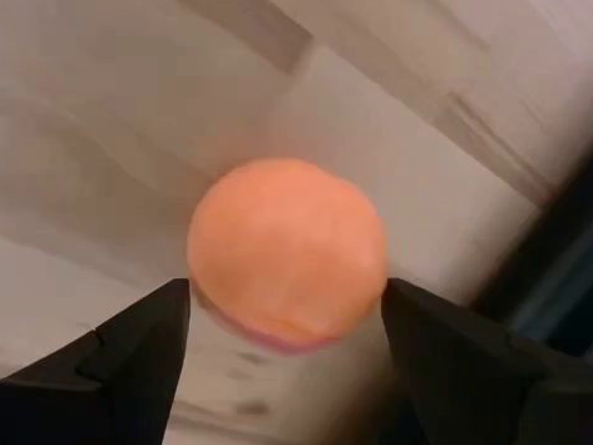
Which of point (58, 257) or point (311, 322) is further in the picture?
point (58, 257)

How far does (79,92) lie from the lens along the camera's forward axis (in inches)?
3.93

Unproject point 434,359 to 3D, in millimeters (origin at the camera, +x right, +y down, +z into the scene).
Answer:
(27, 28, 85)

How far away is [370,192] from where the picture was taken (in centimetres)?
13.8

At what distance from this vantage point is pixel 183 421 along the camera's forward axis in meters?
0.15

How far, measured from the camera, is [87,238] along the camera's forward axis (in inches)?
4.47

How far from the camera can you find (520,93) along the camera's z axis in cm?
14.2

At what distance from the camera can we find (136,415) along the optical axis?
0.219 ft

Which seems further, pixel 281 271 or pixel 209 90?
pixel 209 90

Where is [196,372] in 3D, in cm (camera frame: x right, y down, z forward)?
(-3.6, 5.4, 14.3)

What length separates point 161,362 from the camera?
0.08m

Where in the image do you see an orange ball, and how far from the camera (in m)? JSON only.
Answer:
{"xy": [288, 251], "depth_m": 0.082}

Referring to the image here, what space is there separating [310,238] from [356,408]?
121 millimetres

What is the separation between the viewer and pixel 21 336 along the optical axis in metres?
0.12

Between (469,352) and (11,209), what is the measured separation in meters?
0.12

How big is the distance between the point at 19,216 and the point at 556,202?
0.18 metres

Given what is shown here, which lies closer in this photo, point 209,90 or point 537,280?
point 209,90

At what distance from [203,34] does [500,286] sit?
0.14 m
